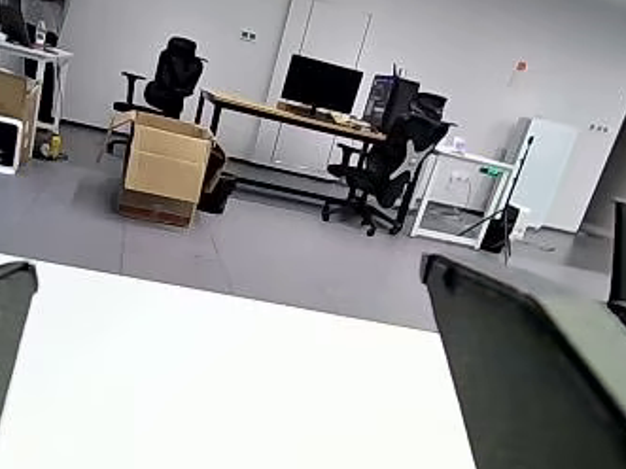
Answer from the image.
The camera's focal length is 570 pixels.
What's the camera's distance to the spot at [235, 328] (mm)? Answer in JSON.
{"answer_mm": 454}

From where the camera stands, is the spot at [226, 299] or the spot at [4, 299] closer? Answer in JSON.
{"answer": "spot at [4, 299]"}

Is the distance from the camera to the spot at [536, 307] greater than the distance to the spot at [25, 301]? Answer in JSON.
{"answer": false}

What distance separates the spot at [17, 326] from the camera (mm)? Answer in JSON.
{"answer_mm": 94}

